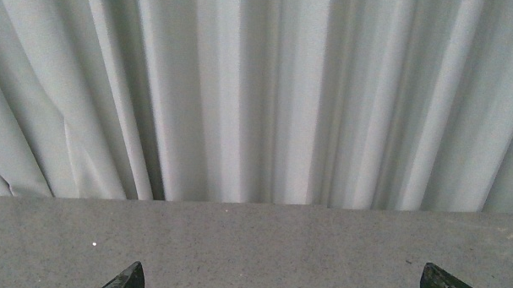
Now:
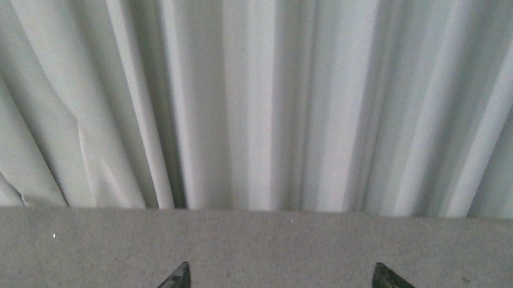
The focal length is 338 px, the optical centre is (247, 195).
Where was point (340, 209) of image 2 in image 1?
[304, 201]
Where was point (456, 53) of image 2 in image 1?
[400, 61]
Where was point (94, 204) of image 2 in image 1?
[77, 195]
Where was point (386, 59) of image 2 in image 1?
[342, 66]
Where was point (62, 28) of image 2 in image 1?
[50, 32]
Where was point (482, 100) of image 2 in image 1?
[426, 103]
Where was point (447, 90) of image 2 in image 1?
[394, 94]
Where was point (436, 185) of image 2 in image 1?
[392, 181]
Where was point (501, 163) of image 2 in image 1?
[448, 161]
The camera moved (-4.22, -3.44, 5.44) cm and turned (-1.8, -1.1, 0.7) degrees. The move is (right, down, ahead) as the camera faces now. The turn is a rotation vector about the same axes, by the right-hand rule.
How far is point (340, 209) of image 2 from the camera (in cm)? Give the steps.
Match in image 1: (304, 201)
Lens distortion: small
With the camera's turn undone = (304, 201) rotated by (1.8, 1.1, -0.7) degrees = (311, 190)
Parallax in x = 311 − 340 = -29 px
Pixels from centre = 311 − 247 = 64 px
Depth = (focal length × move right − pixels from centre × move ahead) ÷ parallax = (338 × (-4.22) − 64 × 5.44) ÷ (-29) = (-1426.36 − 348.16) ÷ (-29) = -1774.52 ÷ (-29) = 61.2 cm
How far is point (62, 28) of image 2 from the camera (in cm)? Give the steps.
Match in image 1: (50, 32)
Lens distortion: small
With the camera's turn undone = (50, 32) rotated by (1.8, 1.1, -0.7) degrees = (54, 23)
Parallax in x = 54 − 62 = -8 px, too small to triangulate
Depth ≈ 45.2 cm
